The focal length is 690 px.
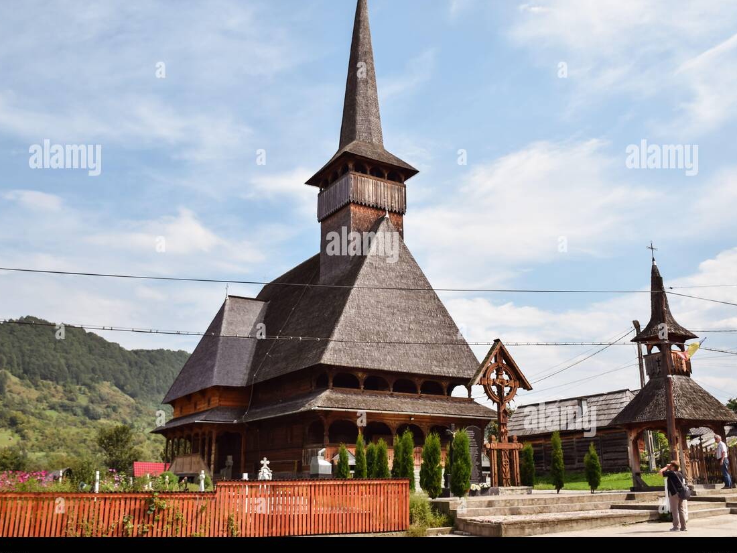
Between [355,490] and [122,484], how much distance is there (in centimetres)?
613

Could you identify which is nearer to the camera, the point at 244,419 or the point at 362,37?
the point at 244,419

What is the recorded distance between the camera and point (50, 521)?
13.4 meters

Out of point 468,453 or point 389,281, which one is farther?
point 389,281

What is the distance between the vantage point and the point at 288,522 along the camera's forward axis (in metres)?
15.4

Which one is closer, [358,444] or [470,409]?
[358,444]

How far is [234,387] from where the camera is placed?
36.7 m

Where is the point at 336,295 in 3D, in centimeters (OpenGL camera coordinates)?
(-159, -97, -3436)

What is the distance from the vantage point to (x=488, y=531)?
15.0 meters

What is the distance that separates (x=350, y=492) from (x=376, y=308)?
56.0ft

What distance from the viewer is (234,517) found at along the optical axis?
49.0 feet

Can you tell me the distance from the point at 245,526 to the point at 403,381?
17525 millimetres

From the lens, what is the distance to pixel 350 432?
3068 cm

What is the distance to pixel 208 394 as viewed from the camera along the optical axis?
1474 inches

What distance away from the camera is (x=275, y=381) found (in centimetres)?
3421

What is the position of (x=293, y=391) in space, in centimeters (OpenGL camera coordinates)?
(-351, -538, -3235)

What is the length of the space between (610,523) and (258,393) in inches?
889

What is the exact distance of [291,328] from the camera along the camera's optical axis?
36.4 m

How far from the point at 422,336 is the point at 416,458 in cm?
640

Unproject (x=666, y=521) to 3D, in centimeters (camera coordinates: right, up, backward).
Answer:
(744, -610, -1726)

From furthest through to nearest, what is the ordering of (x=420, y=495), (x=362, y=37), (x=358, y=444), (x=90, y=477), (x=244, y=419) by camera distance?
(x=362, y=37)
(x=244, y=419)
(x=90, y=477)
(x=358, y=444)
(x=420, y=495)

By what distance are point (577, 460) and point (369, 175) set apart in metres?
21.5

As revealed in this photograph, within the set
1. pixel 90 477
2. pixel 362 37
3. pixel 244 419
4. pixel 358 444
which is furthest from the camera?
pixel 362 37
